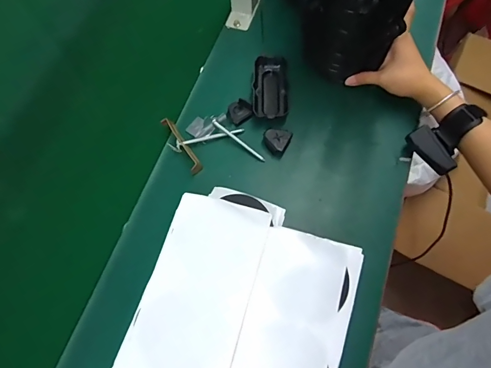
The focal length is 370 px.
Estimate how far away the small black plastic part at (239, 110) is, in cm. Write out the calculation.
Endpoints: (228, 119), (250, 104)
Real size: about 4.1 cm
Size in pixels = sqrt((250 - 228)^2 + (119 - 104)^2) = 27 px
Depth = focal length * real size / size in pixels = 370 * 4.1 / 27 = 56.2 cm
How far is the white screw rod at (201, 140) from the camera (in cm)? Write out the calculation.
Endpoints: (167, 145), (244, 131)
Real size: about 11.5 cm
Size in pixels = sqrt((244 - 167)^2 + (145 - 131)^2) = 78 px
Depth = focal length * real size / size in pixels = 370 * 11.5 / 78 = 54.6 cm
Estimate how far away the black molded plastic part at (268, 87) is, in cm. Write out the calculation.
Endpoints: (269, 57), (270, 118)
Real size: about 9.5 cm
Size in pixels = sqrt((270 - 269)^2 + (118 - 57)^2) = 61 px
Depth = focal length * real size / size in pixels = 370 * 9.5 / 61 = 57.6 cm
